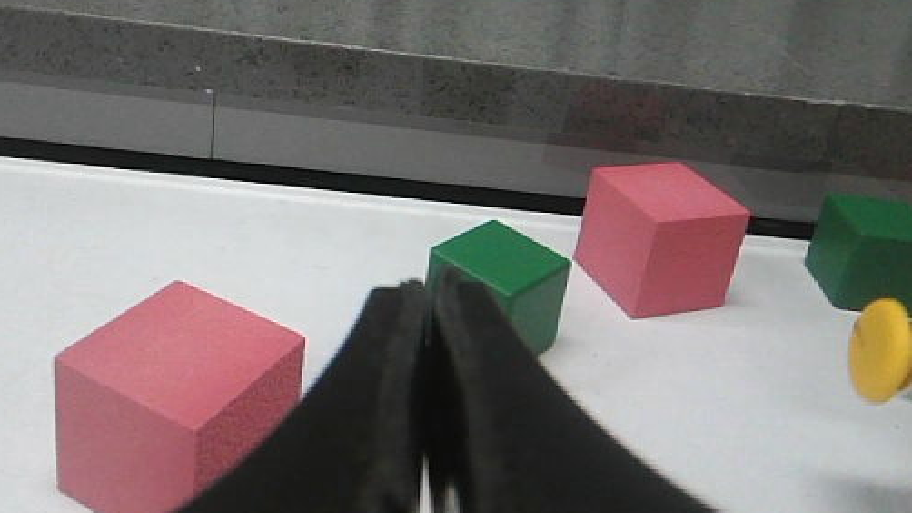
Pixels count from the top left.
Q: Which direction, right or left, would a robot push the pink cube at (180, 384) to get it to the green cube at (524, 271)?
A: Right
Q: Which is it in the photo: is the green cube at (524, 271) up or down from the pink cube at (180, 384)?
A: Up
